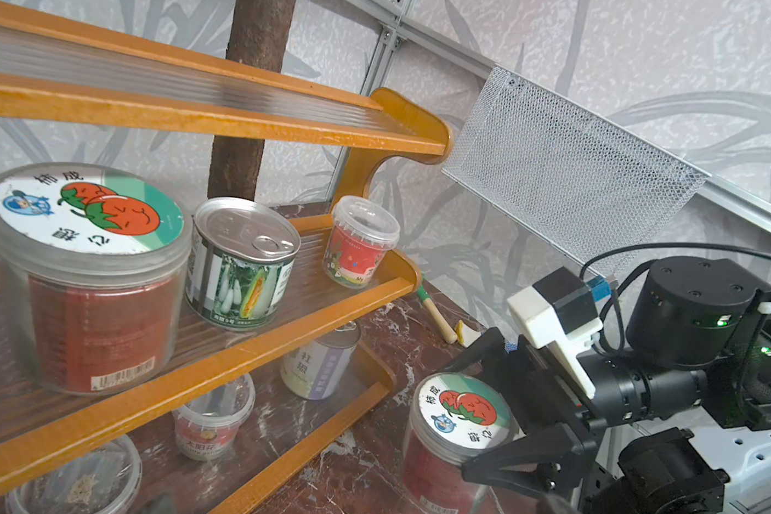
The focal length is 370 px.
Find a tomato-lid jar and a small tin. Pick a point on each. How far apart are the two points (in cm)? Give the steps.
Tomato-lid jar: pixel (88, 233), depth ≈ 16.2 cm
Small tin: pixel (245, 247), depth ≈ 24.9 cm
Offset across the image ≈ 4.5 cm
Depth offset = 24.9 − 16.2 = 8.7 cm
Straight-line distance = √(offset across the image² + depth offset²) = √(4.5² + 8.7²) = 9.8 cm
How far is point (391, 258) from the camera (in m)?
0.433
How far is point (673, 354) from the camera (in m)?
0.267
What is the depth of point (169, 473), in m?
0.330
